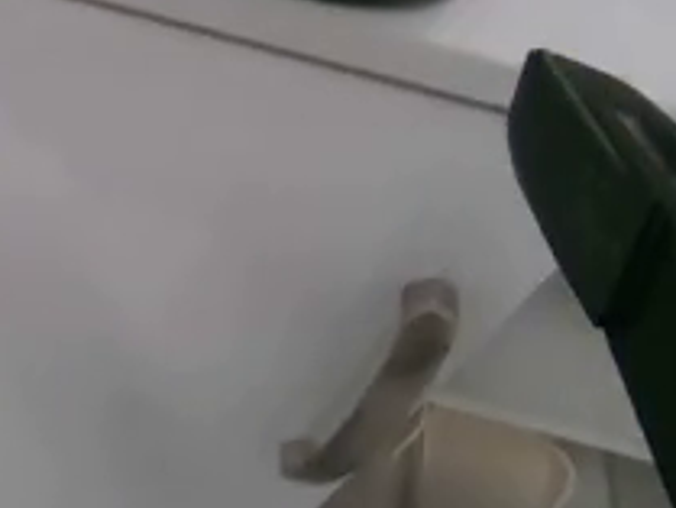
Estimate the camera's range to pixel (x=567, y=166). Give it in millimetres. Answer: 125 mm
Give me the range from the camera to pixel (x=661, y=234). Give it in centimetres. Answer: 11.0 cm
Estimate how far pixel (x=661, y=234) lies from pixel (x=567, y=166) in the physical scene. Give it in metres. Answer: 0.018 m
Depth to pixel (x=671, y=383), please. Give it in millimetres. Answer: 109 mm
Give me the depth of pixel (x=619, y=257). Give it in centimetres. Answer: 11.5 cm
